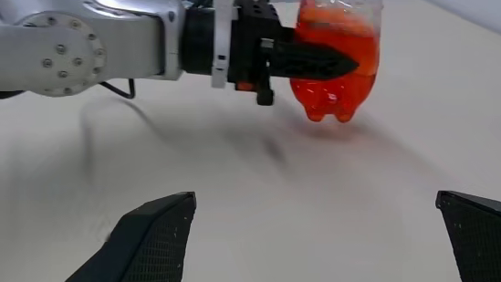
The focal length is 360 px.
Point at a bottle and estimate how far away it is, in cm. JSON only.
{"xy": [341, 6], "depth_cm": 29.6}
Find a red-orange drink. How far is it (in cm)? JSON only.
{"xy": [339, 29], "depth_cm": 29.8}
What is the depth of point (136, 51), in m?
0.267
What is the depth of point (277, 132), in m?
0.361
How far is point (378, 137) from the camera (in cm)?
37.1
